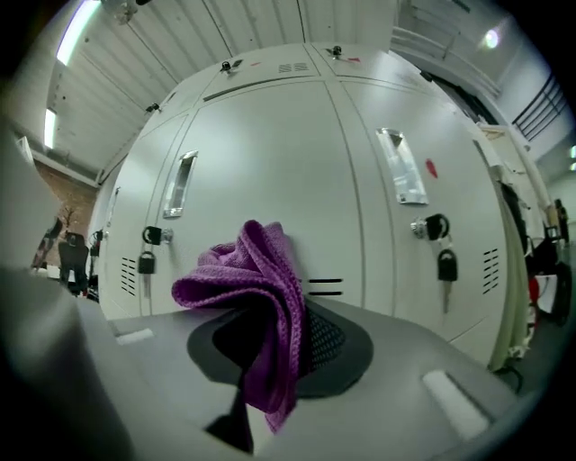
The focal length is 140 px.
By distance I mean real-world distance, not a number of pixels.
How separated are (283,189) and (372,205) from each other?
9.0 cm

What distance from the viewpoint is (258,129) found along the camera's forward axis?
6.25 inches

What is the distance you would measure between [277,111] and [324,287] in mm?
234

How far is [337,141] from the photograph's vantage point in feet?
0.451

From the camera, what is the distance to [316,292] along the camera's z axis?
110mm

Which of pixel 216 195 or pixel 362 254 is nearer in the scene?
pixel 362 254

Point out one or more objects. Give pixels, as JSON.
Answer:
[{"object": "bunched cloth", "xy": [252, 271]}]

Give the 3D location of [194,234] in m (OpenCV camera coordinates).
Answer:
(-0.105, 0.008, 0.139)

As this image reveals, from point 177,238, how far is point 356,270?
7.92 inches

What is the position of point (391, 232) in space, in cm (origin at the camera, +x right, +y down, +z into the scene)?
(10.1, 0.5, 11.1)

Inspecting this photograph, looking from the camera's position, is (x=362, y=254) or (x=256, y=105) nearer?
(x=362, y=254)

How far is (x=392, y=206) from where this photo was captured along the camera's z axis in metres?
0.115

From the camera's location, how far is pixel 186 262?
0.133 meters

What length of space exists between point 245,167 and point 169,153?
184mm

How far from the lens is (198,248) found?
0.442ft

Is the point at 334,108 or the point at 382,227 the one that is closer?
the point at 382,227

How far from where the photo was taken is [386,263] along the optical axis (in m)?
0.106

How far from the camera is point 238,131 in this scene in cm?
16.4
